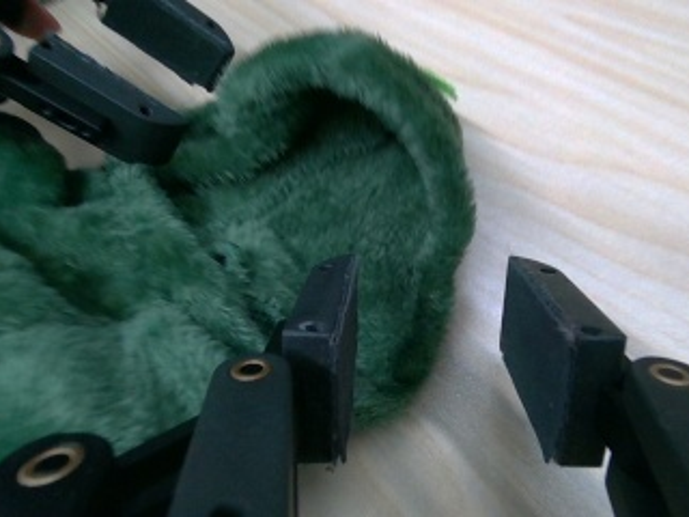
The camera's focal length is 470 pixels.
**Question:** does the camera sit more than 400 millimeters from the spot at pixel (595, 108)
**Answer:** No

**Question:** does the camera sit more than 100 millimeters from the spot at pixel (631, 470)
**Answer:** No

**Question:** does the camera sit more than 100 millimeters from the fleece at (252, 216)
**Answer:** Yes

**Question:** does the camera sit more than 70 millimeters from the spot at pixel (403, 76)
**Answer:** Yes

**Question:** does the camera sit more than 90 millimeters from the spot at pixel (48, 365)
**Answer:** Yes

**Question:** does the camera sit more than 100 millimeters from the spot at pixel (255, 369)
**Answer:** No

